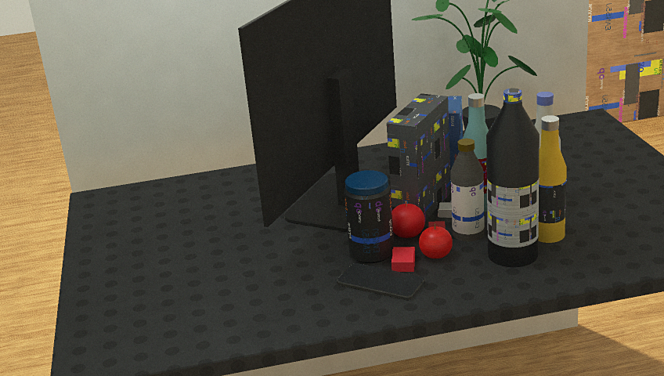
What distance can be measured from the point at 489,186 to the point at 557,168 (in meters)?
0.135

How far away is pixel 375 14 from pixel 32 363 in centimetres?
150.9

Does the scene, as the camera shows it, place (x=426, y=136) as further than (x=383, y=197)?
Yes

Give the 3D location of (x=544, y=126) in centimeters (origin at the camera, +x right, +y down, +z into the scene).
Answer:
(36.9, -10.7, 165.7)

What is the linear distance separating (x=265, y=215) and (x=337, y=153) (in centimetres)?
26.4

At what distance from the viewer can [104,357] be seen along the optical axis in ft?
5.021

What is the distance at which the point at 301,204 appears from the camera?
193.5 centimetres

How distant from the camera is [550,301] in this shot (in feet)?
5.172

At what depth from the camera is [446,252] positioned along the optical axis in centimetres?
170.0

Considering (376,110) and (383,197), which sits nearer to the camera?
(383,197)

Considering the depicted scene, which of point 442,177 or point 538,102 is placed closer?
point 538,102

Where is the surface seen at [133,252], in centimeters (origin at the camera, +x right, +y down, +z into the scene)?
(-38.1, 12.4, 183.5)

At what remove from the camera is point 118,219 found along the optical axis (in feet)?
6.450

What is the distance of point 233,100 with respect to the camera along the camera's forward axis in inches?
87.02

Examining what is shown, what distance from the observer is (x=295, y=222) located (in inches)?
74.03

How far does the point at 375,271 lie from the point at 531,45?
34.95 inches

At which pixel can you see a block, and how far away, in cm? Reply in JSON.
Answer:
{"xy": [403, 259], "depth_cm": 168.4}

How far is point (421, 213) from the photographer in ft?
5.830
